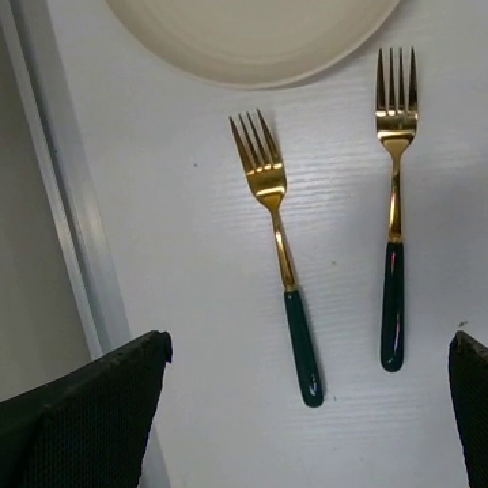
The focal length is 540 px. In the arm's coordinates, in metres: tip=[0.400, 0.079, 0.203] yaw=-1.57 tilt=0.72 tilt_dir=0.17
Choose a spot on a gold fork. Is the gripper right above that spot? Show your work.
Gold fork: at (260, 157)
Going straight down, the gripper lands at: (362, 255)
Gap right in the picture: about -0.062 m
Gap up in the picture: about 0.060 m
Picture right, in the arm's axes = (cos(yaw), sin(yaw)) = (cos(-1.57), sin(-1.57)) = (0.001, -1.000)
Picture up, in the arm's axes = (-sin(yaw), cos(yaw)) = (1.000, 0.001)
Move = gap right * picture right + gap up * picture up = -0.062 * (0.001, -1.000) + 0.060 * (1.000, 0.001) = (0.060, 0.062) m
Target = tip + move = (0.400, 0.079) + (0.060, 0.062) = (0.460, 0.141) m
Distance to move = sqrt(0.060^2 + 0.062^2) = 0.086 m
Lined up (within 0.02 m)? 0.086 >= 0.02, so no
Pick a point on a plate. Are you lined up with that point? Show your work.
Plate: at (241, 18)
Going straight down, the gripper lands at: (362, 255)
Gap right in the picture: about -0.071 m
Gap up in the picture: about 0.138 m
Picture right, in the arm's axes = (cos(yaw), sin(yaw)) = (cos(-1.57), sin(-1.57)) = (0.001, -1.000)
Picture up, in the arm's axes = (-sin(yaw), cos(yaw)) = (1.000, 0.001)
Move = gap right * picture right + gap up * picture up = -0.071 * (0.001, -1.000) + 0.138 * (1.000, 0.001) = (0.138, 0.071) m
Target = tip + move = (0.400, 0.079) + (0.138, 0.071) = (0.538, 0.150) m
Distance to move = sqrt(0.138^2 + 0.071^2) = 0.155 m
Lined up (within 0.02 m)? 0.155 >= 0.02, so no
